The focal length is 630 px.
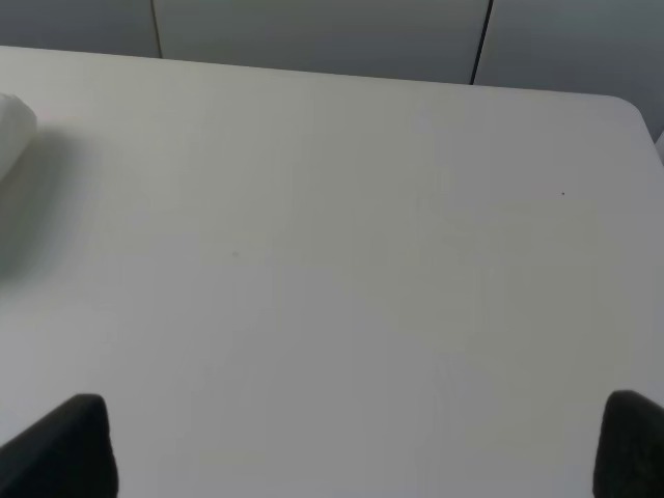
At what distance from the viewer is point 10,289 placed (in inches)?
17.35

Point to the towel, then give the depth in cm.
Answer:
(12, 125), 50.7 cm

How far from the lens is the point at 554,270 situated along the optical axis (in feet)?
1.62

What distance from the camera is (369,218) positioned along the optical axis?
1.685ft

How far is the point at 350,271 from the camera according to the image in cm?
47.6

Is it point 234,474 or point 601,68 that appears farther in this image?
point 601,68

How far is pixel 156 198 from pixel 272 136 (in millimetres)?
123

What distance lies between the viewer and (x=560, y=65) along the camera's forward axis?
746 millimetres

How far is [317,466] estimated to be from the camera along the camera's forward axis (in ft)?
1.24

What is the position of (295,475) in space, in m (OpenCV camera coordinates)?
(-0.023, 0.132, 0.374)

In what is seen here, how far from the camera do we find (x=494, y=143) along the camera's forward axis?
23.14 inches

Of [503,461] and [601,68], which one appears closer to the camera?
[503,461]

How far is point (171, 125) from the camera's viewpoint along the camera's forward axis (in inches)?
22.34

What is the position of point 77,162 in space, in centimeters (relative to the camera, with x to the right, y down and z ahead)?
(-21.2, -7.3, 52.6)

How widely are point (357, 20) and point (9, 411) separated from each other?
537mm

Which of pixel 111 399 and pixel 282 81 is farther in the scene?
pixel 282 81

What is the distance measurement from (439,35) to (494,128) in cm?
18.1

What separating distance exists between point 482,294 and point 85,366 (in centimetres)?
28.1
